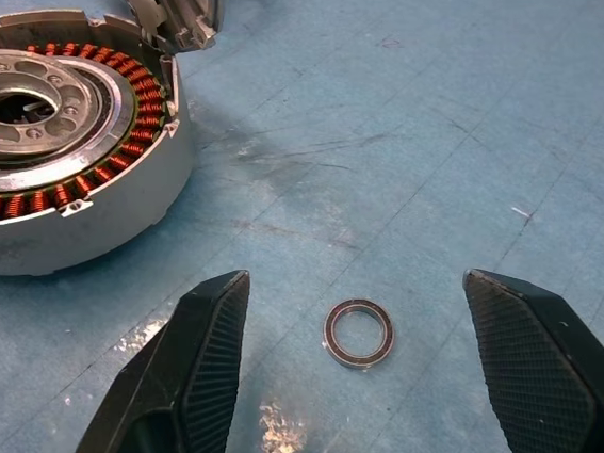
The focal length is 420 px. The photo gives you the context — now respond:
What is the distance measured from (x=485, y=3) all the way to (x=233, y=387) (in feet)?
0.773

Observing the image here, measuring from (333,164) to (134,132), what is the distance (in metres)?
0.070

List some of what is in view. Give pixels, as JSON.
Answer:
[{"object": "small dark ring", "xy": [357, 334]}]

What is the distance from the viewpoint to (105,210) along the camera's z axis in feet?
0.372

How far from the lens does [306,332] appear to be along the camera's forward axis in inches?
4.92

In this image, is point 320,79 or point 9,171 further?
point 320,79

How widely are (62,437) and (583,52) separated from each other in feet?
0.873

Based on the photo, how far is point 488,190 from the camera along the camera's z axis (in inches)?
6.15

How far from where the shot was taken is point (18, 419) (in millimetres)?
110

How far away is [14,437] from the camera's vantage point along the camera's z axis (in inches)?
4.25

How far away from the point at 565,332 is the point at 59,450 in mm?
120

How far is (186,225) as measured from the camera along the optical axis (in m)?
0.144

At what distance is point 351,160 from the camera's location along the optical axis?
161mm

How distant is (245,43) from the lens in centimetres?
19.9

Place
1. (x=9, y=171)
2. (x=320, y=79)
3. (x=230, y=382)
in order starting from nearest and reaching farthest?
1. (x=230, y=382)
2. (x=9, y=171)
3. (x=320, y=79)

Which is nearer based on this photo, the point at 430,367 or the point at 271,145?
the point at 430,367

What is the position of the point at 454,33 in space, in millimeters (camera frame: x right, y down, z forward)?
(76, -96, 209)

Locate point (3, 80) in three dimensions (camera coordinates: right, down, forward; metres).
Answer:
(-0.093, -0.046, 0.132)
